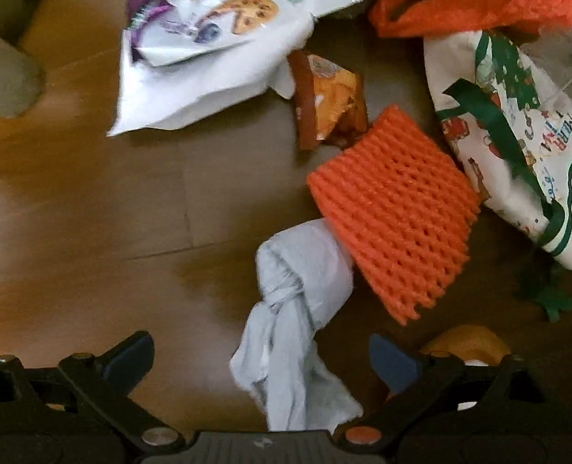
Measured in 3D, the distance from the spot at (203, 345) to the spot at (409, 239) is 13.5 centimeters.
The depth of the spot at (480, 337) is 17.8 centimeters.
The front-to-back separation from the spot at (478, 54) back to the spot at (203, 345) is 4.8 centimeters.
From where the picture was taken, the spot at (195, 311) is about 19.8 centimeters away.
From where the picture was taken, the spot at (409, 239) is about 16.7 centimeters away.
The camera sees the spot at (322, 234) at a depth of 17.0 centimeters.
